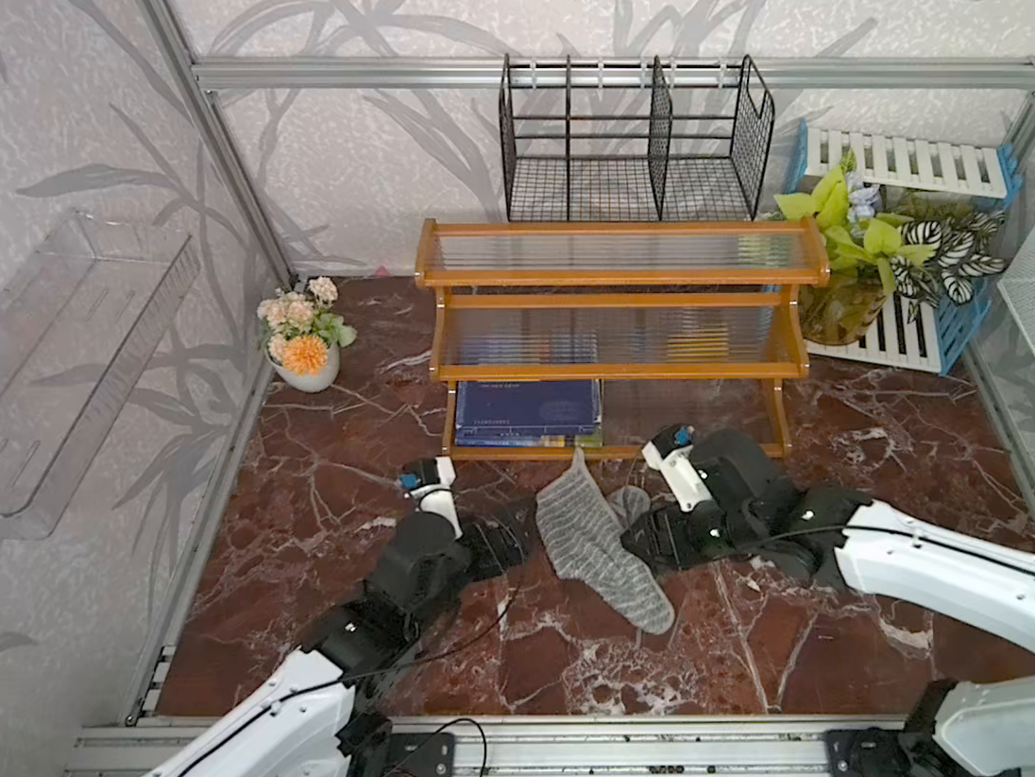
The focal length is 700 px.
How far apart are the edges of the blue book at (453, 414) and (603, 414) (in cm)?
21.6
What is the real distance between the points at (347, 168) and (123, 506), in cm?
56.9
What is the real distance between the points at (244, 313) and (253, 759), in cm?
79.0
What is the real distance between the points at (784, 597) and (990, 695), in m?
0.292
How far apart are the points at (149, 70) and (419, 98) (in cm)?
34.4
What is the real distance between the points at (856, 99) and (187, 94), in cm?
95.1
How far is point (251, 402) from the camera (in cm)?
111.3
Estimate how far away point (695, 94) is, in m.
1.020
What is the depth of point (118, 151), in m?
0.843
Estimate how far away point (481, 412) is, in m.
1.004
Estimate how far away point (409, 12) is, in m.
0.921
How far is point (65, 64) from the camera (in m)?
0.762
